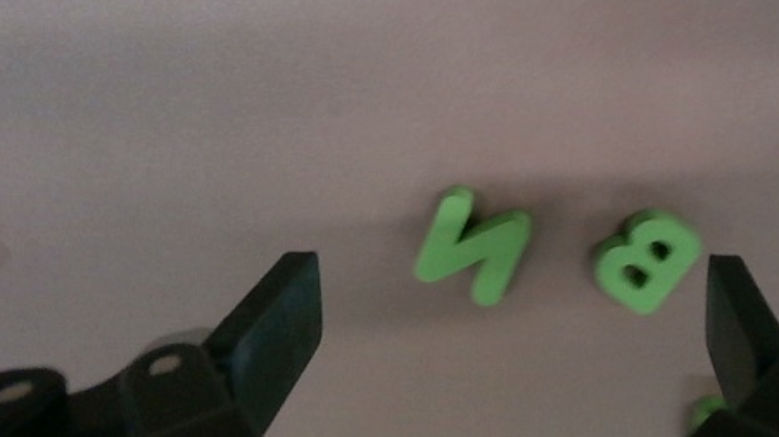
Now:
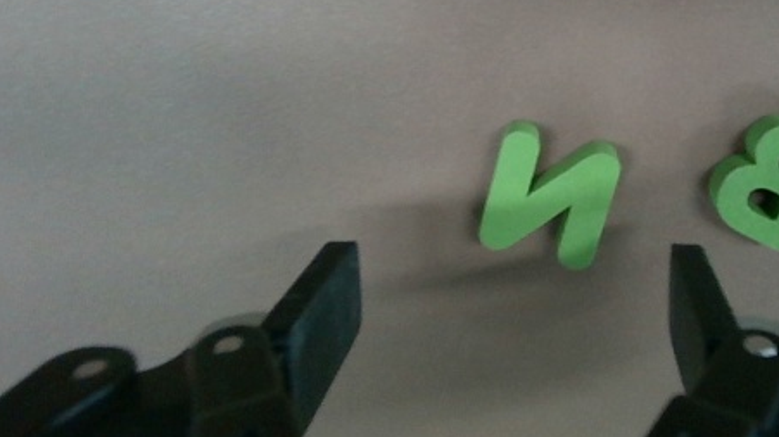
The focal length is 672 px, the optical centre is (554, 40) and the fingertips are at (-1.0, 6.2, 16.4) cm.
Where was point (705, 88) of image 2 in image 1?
[602, 182]
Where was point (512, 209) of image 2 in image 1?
[442, 251]
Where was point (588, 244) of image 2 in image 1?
[495, 289]
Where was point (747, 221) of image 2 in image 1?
[618, 289]
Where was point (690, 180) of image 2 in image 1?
[580, 251]
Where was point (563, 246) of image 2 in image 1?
[477, 287]
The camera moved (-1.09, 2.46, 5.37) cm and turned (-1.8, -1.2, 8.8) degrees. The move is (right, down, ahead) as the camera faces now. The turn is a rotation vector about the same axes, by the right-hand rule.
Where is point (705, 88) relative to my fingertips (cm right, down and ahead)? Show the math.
Same point in image 1: (602, 182)
Lens distortion: small
Without the rotation = (602, 182) rotated by (1.8, 1.2, -8.8) degrees = (635, 150)
Disparity in x = 635 − 705 = -70 px
Pixels from centre = 635 − 554 = 81 px
Depth = (focal length × move right − pixels from centre × move ahead) ÷ disparity = (672 × (-1.09) − 81 × 5.37) ÷ (-70) = (-732.48 − 434.97) ÷ (-70) = -1167.45 ÷ (-70) = 16.7 cm
Right of the camera = (x − centre x) × depth ÷ focal length = (705 − 554) × 16.7 ÷ 672 = 3.8 cm
Down from the camera = (y − centre y) × depth ÷ focal length = (88 − 40) × 16.7 ÷ 672 = 1.2 cm
Offset = (right, down, depth) − fingertips = (3.8, 1.2, 16.7) − (-1.0, 6.2, 16.4) = (4.8, -5.0, 0.3) cm
Would closing now pinch that exact spot? no
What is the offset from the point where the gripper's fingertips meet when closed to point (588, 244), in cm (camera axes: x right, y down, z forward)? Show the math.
Same point in image 1: (495, 289)
Lens distortion: small
Without the rotation = (495, 289) rotated by (1.8, 1.2, -8.8) degrees = (546, 270)
Disparity in x = 546 − 588 = -42 px
Pixels from centre = 546 − 554 = -8 px
Depth = (focal length × move right − pixels from centre × move ahead) ÷ disparity = (672 × (-1.09) − (-8) × 5.37) ÷ (-42) = (-732.48 − (-42.96)) ÷ (-42) = -689.52 ÷ (-42) = 16.4 cm
Right of the camera = (x − centre x) × depth ÷ focal length = (588 − 554) × 16.4 ÷ 672 = 0.8 cm
Down from the camera = (y − centre y) × depth ÷ focal length = (244 − 40) × 16.4 ÷ 672 = 5.0 cm
Offset = (right, down, depth) − fingertips = (0.8, 5.0, 16.4) − (-1.0, 6.2, 16.4) = (1.8, -1.2, 0.0) cm
Would closing now pinch that exact spot? maybe
